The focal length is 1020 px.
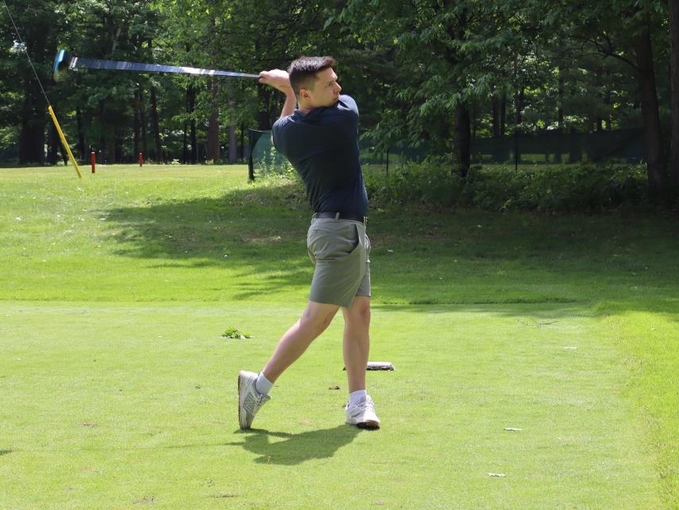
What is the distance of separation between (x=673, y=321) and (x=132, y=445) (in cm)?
582

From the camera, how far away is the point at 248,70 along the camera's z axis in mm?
27573

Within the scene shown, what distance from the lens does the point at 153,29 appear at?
6150 cm

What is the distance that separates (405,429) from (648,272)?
12.8 metres

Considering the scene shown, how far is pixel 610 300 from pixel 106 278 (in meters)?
8.84

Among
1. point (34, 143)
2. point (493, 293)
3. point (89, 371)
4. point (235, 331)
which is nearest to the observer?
point (89, 371)

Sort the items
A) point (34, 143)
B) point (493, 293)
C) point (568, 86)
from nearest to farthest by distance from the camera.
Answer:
point (493, 293) < point (568, 86) < point (34, 143)

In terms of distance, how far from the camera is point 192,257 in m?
20.5

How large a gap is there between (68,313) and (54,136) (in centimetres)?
6851

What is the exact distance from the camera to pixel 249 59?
27.7 m

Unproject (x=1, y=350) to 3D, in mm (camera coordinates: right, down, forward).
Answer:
(-2723, 766, 8179)

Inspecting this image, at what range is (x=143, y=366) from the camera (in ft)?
23.8

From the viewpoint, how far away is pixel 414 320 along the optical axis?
10210mm

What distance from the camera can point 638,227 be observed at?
22.1 meters

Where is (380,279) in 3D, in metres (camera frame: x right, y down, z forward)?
(0.68, 0.40, 16.76)

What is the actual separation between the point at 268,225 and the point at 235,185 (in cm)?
882

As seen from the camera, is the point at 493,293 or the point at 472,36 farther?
the point at 472,36

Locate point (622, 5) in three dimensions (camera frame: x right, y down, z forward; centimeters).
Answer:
(534, -470, 1931)

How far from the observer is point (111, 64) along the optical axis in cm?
669

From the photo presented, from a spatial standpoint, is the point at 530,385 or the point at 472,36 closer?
the point at 530,385

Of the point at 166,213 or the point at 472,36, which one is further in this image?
the point at 166,213

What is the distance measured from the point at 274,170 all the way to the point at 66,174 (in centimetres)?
1016

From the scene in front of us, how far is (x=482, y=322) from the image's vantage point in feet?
32.0
